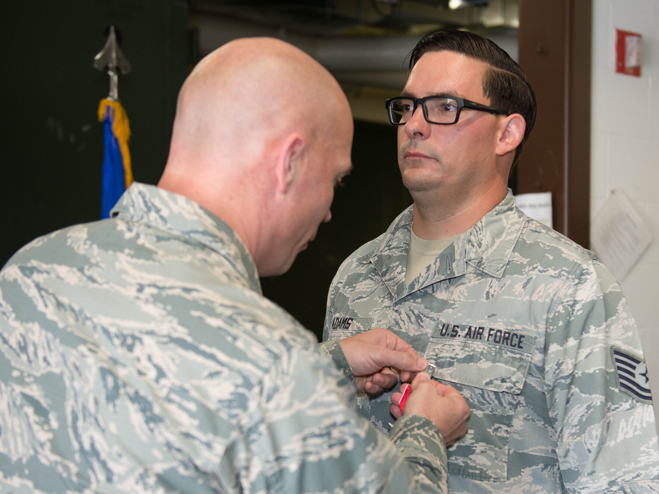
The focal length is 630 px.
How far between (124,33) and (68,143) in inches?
20.6

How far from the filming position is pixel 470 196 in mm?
1479

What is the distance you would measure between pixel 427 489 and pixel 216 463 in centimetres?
29

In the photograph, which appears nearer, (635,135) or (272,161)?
(272,161)

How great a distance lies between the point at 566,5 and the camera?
84.6 inches

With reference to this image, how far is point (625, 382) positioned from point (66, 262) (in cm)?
98

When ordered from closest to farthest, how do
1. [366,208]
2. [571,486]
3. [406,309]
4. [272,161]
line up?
[272,161] → [571,486] → [406,309] → [366,208]

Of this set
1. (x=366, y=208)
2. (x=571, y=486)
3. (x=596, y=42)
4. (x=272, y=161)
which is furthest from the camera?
(x=366, y=208)

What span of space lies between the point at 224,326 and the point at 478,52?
42.6 inches

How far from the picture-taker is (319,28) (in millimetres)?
3220

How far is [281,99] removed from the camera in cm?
86

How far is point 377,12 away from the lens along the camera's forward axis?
10.9 ft

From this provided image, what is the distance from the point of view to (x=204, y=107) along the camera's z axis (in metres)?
0.87

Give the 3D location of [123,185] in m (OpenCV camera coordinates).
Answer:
(-0.79, -0.23, 2.45)

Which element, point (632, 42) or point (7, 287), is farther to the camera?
point (632, 42)

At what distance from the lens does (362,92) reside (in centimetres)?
358

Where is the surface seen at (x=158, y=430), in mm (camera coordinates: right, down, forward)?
(-181, 195, 675)

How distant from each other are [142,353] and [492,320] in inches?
32.5

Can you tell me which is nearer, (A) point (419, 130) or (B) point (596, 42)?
(A) point (419, 130)

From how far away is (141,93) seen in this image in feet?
9.00

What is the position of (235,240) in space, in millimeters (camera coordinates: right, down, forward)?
(-123, -9, 832)

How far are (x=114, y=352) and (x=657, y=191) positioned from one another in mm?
2234

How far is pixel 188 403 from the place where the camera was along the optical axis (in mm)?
673
